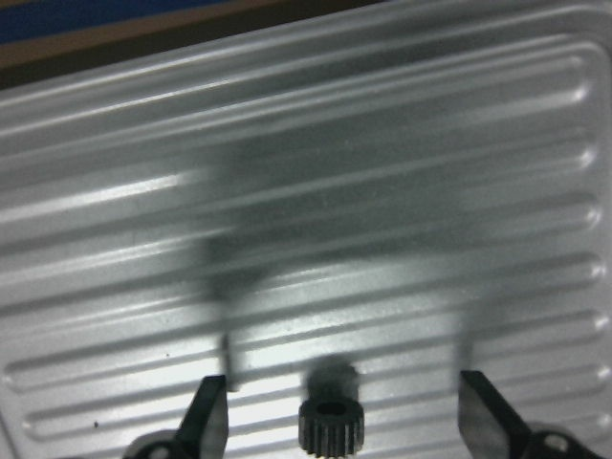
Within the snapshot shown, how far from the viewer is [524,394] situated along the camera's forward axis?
0.157 metres

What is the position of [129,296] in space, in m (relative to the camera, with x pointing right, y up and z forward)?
(-0.060, -0.023, 0.150)

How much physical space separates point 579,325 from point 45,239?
7.13 inches

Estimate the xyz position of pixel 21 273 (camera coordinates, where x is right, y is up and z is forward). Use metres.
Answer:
(-0.096, -0.015, 0.148)

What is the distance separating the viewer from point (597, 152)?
0.452 ft

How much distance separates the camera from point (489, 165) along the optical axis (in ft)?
0.457

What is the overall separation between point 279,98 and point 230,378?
96 mm

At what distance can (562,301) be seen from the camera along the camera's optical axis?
149mm

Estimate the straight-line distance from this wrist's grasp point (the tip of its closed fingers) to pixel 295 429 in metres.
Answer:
0.022

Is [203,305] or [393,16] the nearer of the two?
[393,16]

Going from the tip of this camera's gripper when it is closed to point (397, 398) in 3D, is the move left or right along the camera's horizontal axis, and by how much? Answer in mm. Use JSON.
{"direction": "right", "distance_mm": 20}

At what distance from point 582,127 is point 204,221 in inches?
4.80

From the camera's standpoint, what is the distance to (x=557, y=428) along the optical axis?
15.4cm

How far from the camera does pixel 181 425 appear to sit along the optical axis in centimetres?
11.8

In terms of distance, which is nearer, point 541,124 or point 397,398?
point 541,124

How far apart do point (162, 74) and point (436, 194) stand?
92 millimetres

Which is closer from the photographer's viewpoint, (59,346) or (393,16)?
(393,16)

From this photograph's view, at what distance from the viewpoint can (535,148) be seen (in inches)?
5.43

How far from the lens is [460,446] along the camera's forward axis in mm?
161

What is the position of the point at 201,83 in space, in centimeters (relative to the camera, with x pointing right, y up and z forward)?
(-3.2, 4.4, 13.4)

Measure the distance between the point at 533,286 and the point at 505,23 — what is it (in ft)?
0.273

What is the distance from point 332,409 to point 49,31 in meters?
0.149

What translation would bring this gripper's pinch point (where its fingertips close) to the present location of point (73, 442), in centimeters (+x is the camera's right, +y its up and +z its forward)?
(-9.8, -2.1, 0.2)

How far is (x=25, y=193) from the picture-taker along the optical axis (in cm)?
14.2

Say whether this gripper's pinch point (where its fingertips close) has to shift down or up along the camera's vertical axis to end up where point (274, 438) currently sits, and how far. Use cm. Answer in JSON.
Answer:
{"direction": "down", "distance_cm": 1.8}
